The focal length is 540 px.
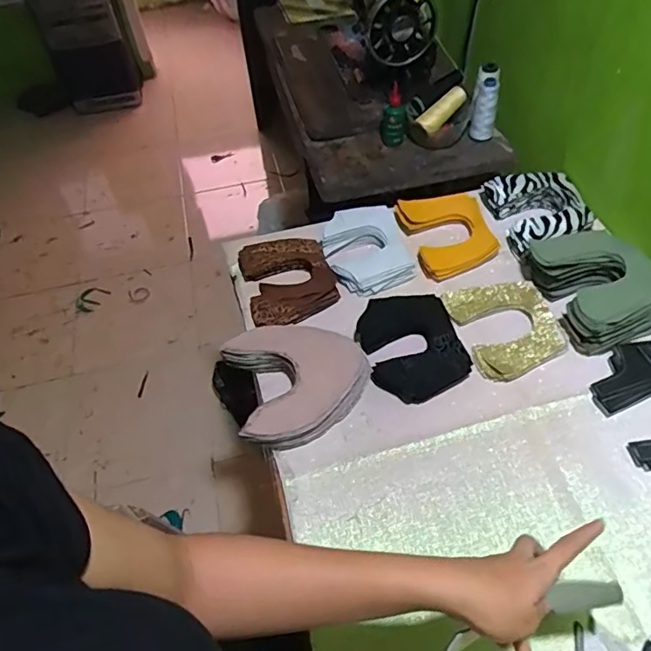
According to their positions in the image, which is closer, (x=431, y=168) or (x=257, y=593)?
(x=257, y=593)

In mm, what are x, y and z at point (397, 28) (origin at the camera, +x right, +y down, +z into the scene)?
(140, -579, 1043)

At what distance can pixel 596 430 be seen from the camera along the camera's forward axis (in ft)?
2.154

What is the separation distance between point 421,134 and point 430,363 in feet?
1.853

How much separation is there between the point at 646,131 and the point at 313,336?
1.790 feet

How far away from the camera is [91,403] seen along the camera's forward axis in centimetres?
166.3

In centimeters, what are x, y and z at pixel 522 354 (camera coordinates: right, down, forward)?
(26.8, 4.0, 72.9)

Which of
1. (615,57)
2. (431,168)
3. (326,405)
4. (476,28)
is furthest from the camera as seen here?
(476,28)

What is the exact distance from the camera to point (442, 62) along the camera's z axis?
1.114 metres

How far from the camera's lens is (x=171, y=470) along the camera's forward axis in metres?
1.534

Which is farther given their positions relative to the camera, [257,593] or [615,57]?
[615,57]

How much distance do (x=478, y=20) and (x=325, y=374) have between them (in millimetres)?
907

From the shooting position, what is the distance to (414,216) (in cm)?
90.1

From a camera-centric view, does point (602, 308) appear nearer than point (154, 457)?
Yes

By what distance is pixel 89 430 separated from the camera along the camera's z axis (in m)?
1.643

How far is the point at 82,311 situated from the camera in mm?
1897

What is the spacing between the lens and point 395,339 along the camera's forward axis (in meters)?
0.766

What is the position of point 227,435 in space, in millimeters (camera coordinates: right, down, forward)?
(-287, 320, 1567)

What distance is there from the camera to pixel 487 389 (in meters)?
0.704

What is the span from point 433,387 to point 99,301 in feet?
5.136

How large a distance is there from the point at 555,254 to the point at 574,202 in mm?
141

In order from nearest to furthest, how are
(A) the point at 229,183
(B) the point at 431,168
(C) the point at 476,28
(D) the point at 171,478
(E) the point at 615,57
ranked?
(E) the point at 615,57 → (B) the point at 431,168 → (C) the point at 476,28 → (D) the point at 171,478 → (A) the point at 229,183

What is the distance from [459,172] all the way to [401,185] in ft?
0.376
